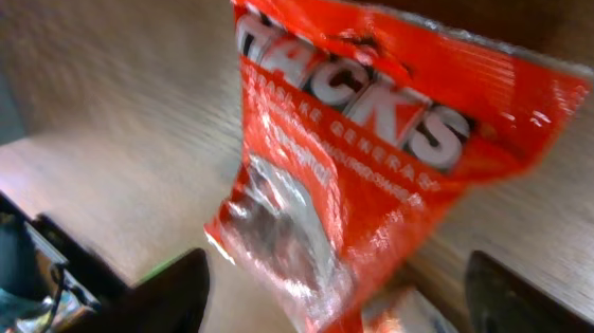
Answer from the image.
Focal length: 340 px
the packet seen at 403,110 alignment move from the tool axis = 2 cm to the right, then 4 cm up
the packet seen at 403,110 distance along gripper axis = 2 cm
